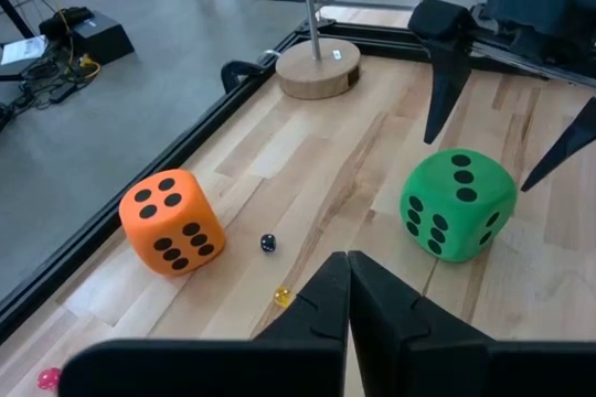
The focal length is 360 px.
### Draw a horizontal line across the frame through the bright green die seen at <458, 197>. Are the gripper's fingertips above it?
no

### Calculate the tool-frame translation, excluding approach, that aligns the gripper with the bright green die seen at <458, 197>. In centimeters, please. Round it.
right: 11 centimeters / down: 4 centimeters

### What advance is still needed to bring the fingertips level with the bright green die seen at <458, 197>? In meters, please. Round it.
approx. 0.19 meters

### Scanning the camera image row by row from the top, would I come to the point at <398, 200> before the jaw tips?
yes

